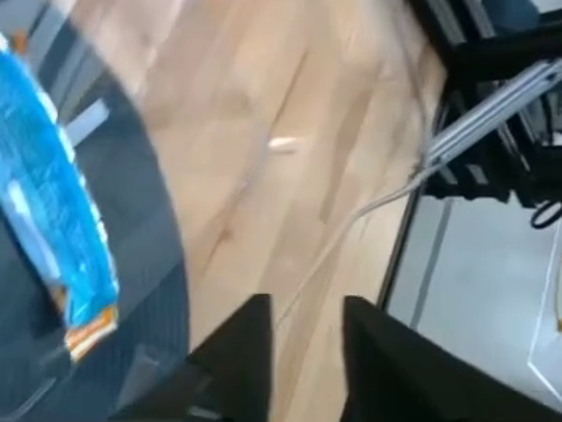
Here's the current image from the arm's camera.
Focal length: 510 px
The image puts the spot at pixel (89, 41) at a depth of 23.7 cm.
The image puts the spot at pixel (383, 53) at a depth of 42.4 cm.
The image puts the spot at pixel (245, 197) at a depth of 31.7 cm.
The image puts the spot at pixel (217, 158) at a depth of 29.8 cm.
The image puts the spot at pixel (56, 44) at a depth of 22.4 cm.
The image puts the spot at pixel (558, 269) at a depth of 335.4 cm.
